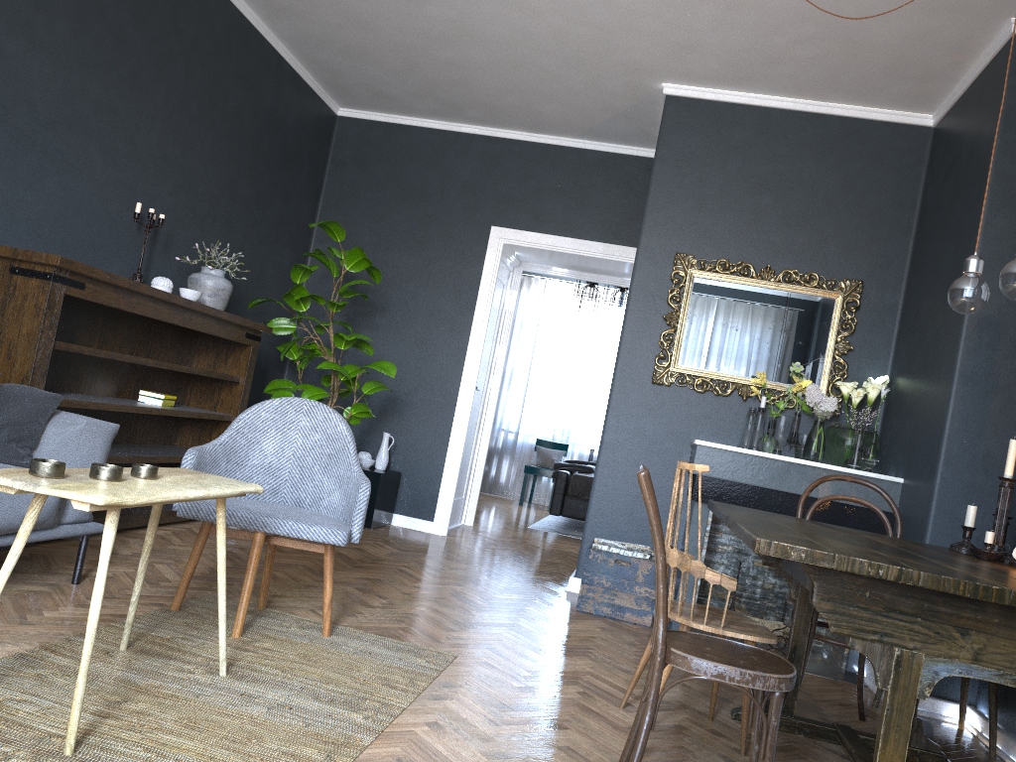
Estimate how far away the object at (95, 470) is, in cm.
209.1
